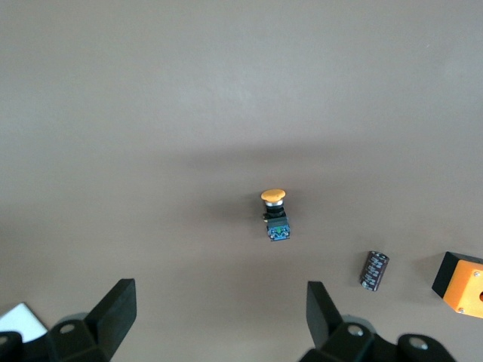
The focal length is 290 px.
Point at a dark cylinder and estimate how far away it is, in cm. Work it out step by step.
Pixel: (375, 269)
Endpoints: (366, 289), (380, 252)
Size in the image = sqrt((380 - 366)**2 + (289 - 252)**2) = 40 px
True size ~ 6.7 cm
Distance = focal length * true size / size in the image = 290 * 6.7 / 40 = 48.6 cm
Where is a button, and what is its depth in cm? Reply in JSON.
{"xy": [276, 214], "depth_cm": 46.9}
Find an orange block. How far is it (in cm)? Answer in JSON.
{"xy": [462, 283], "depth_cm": 45.5}
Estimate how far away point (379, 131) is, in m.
0.460
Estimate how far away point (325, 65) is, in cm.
44.1
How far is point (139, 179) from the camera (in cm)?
48.7
